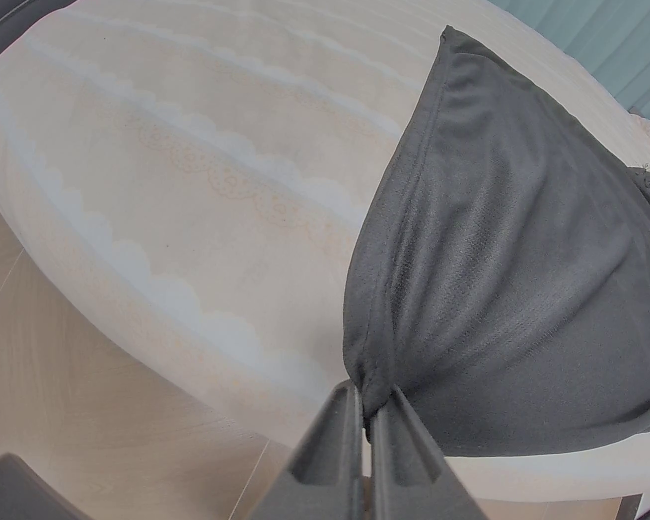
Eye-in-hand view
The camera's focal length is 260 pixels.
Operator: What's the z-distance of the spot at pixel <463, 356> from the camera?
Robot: The distance between the lens and the spot at pixel <463, 356> is 4.4 inches.
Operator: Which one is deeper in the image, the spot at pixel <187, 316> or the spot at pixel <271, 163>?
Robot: Comparing how far the spot at pixel <271, 163> and the spot at pixel <187, 316> are from the camera, the farther is the spot at pixel <271, 163>.
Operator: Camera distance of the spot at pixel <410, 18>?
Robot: The camera is separated from the spot at pixel <410, 18> by 10.8 inches.
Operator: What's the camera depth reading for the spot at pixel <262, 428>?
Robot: From the lens, the spot at pixel <262, 428> is about 4.1 inches away.
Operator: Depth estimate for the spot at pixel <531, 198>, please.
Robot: Relative to the camera, the spot at pixel <531, 198> sits at a depth of 5.9 inches.
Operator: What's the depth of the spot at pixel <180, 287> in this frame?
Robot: Along the camera's viewing axis, the spot at pixel <180, 287> is 4.1 inches out.
